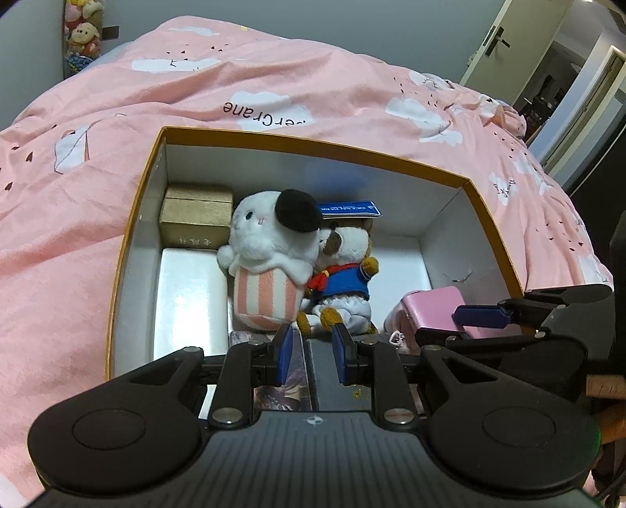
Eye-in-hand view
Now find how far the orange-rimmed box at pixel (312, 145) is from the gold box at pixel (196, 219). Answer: Approx. 10.6cm
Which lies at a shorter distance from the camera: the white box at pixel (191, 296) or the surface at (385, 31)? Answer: The white box at pixel (191, 296)
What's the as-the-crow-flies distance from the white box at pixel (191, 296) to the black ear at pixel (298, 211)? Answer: Approx. 10.2cm
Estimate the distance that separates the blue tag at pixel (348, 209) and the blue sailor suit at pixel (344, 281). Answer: Approx. 6.4cm
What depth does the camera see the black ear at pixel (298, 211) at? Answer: Approx. 20.2cm
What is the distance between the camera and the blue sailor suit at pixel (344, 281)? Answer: Approx. 23.1cm
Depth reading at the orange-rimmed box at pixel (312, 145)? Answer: Approx. 21.6cm
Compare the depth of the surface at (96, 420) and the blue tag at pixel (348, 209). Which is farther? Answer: The blue tag at pixel (348, 209)
